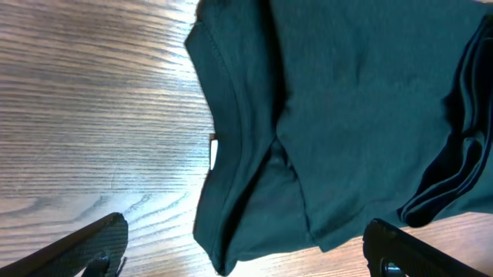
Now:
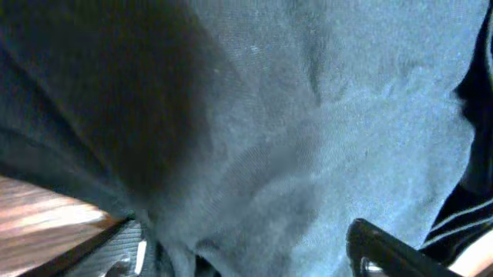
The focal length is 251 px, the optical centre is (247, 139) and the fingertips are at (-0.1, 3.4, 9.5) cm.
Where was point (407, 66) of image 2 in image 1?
[410, 77]
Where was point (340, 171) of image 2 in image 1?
[361, 127]
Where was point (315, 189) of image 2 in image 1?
[346, 133]
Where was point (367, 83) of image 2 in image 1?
[385, 80]
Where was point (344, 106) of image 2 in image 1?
[371, 90]
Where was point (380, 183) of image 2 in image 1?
[384, 143]
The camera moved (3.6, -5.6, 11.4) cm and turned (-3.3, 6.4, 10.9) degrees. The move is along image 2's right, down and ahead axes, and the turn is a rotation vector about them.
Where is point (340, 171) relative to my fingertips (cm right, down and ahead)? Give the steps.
In image 1: (361, 127)
Lens distortion: small
With the camera's turn undone = (361, 127) rotated by (3.3, -6.4, -10.9) degrees = (324, 95)
Parallax in y = 95 - 171 = -76 px
Pixels from centre = 95 - 139 = -44 px
Depth = (focal length * move down - pixels from centre * move ahead) / parallax = (251 * (-5.6) - (-44) * 11.4) / (-76) = (-1405.6 - (-501.6)) / (-76) = -904 / (-76) = 11.9 cm
Right of the camera = (x - centre x) * depth / focal length = (340 - 247) * 11.9 / 251 = 4.4 cm
Down from the camera = (y - centre y) * depth / focal length = (171 - 139) * 11.9 / 251 = 1.5 cm
From the fingertips = (right, down, depth) - fingertips = (4.4, 1.5, 11.9) - (-0.1, 3.4, 9.5) = (4.5, -1.9, 2.4) cm
Would closing now pinch that exact spot? no
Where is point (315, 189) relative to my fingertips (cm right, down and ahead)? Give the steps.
In image 1: (346, 133)
Lens distortion: small
With the camera's turn undone = (346, 133) rotated by (3.3, -6.4, -10.9) degrees = (311, 104)
Parallax in y = 104 - 189 = -85 px
Pixels from centre = 104 - 139 = -35 px
Depth = (focal length * move down - pixels from centre * move ahead) / parallax = (251 * (-5.6) - (-35) * 11.4) / (-85) = (-1405.6 - (-399)) / (-85) = -1006.6 / (-85) = 11.8 cm
Right of the camera = (x - centre x) * depth / focal length = (315 - 247) * 11.8 / 251 = 3.2 cm
Down from the camera = (y - centre y) * depth / focal length = (189 - 139) * 11.8 / 251 = 2.4 cm
From the fingertips = (right, down, depth) - fingertips = (3.2, 2.4, 11.8) - (-0.1, 3.4, 9.5) = (3.3, -1.0, 2.3) cm
Would closing now pinch that exact spot? no
